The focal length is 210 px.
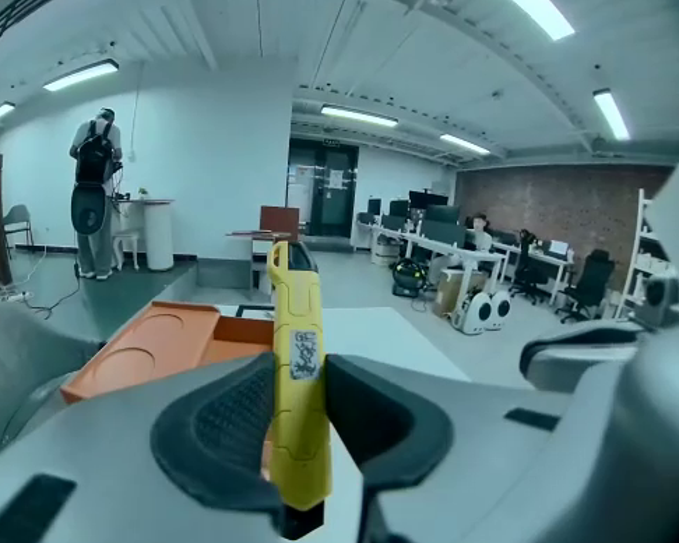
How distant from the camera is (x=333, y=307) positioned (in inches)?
93.72

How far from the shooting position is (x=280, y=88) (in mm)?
1954

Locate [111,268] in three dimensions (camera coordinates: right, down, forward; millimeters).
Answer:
(-2304, 30, 1406)

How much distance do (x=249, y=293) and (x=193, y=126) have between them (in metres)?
2.152

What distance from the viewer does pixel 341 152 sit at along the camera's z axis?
15.378 ft

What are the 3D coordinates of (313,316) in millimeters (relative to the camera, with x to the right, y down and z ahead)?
(-14, 24, 113)

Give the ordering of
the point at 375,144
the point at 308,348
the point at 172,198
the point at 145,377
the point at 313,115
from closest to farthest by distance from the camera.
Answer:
the point at 308,348, the point at 145,377, the point at 172,198, the point at 313,115, the point at 375,144

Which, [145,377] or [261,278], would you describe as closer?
[145,377]

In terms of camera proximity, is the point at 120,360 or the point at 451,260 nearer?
the point at 120,360

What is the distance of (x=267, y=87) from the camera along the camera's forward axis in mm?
1895

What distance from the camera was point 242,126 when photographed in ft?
6.424

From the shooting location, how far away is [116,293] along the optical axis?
3.870 ft

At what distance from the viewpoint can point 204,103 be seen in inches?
66.93

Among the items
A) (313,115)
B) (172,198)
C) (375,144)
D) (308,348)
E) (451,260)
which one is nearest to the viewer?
(308,348)

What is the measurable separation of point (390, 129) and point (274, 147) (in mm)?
2939

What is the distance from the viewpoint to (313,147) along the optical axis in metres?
4.445

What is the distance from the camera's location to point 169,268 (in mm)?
1866

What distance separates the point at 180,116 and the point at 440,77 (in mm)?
3367

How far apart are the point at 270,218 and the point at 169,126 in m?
1.718

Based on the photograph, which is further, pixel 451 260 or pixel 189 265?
pixel 451 260

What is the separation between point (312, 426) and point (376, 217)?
15.127 feet

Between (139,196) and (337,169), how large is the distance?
417.7cm

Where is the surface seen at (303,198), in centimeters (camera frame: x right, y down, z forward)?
(-82.0, -173.4, 477.7)
